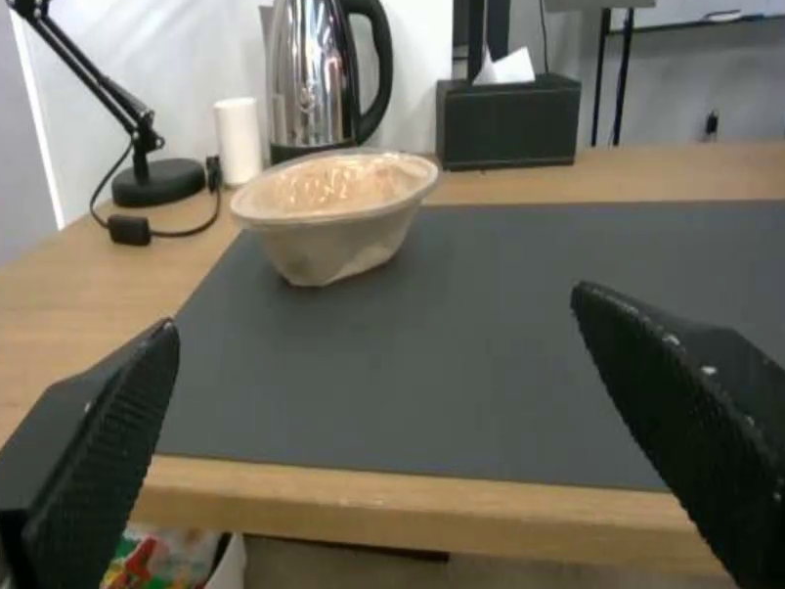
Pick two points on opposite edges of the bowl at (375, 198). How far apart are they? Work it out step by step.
True size: about 16.1 cm
Edge pixels: (262, 239), (437, 177)
Size in pixels = sqrt((437 - 262)^2 + (239 - 177)^2) = 186 px
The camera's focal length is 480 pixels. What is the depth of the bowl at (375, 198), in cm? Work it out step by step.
Distance = focal length * true size / size in pixels = 480 * 16.1 / 186 = 41.5 cm
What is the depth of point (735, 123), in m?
2.57
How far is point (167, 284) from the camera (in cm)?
46.3
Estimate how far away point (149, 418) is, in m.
0.10
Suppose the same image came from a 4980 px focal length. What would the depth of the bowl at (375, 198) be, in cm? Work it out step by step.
Distance = focal length * true size / size in pixels = 4980 * 16.1 / 186 = 431.1 cm
